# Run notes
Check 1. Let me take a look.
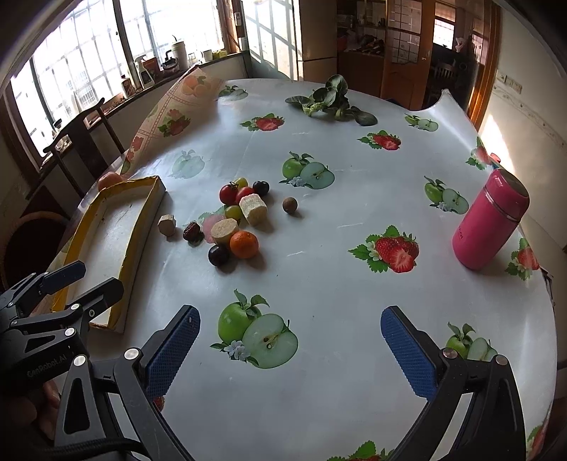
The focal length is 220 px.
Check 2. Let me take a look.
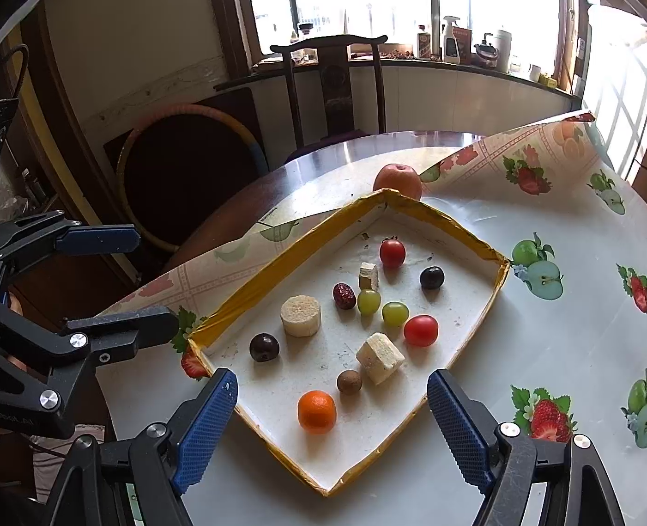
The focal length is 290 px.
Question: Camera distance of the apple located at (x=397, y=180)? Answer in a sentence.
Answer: The depth of the apple located at (x=397, y=180) is 35.8 cm.

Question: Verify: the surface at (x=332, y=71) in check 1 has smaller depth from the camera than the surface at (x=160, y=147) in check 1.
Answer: no

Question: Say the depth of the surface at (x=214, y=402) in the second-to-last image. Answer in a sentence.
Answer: In camera coordinates, the surface at (x=214, y=402) in the second-to-last image has a depth of 17.1 cm.

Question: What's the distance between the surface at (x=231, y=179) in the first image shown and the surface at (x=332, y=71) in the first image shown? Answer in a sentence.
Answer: The surface at (x=332, y=71) in the first image shown lies at a distance from the surface at (x=231, y=179) in the first image shown of about 177.1 cm.

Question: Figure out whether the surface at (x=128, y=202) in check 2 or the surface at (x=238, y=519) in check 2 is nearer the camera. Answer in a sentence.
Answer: In the comparison between the surface at (x=238, y=519) in check 2 and the surface at (x=128, y=202) in check 2, the closer to the camera is the surface at (x=238, y=519) in check 2.

